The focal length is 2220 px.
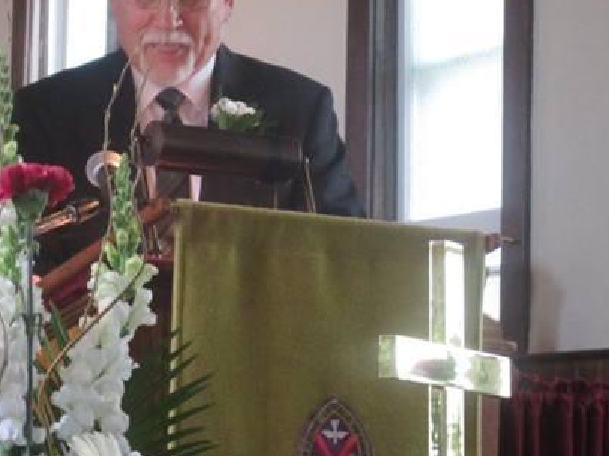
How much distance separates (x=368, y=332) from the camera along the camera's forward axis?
2830 millimetres

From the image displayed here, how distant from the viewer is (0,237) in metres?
1.77

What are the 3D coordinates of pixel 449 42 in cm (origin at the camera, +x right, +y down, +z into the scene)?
(49, -63, 753)

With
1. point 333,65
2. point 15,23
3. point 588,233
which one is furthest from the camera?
point 15,23

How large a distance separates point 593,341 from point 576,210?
403 millimetres

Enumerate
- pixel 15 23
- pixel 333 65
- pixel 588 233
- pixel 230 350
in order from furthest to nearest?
pixel 15 23, pixel 333 65, pixel 588 233, pixel 230 350

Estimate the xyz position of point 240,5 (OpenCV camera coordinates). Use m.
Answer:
(-0.24, -0.85, 8.46)

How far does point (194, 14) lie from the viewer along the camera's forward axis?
3.66 meters

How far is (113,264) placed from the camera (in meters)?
1.86

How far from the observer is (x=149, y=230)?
2.74m

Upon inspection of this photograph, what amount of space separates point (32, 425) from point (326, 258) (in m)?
1.06

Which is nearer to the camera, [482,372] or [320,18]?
[482,372]

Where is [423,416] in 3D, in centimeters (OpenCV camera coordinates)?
(15, 24, 285)

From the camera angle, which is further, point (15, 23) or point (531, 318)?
point (15, 23)

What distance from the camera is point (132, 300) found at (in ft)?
6.09

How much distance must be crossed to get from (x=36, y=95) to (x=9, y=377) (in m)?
1.88

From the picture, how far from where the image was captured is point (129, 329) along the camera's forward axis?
1851 mm

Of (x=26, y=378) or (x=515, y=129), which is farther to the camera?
(x=515, y=129)

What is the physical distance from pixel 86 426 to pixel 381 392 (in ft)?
3.50

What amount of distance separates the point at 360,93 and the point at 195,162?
4937mm

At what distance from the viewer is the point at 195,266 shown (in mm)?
2692

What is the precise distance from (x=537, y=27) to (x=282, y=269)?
172 inches

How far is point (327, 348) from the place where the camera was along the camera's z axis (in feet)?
9.14
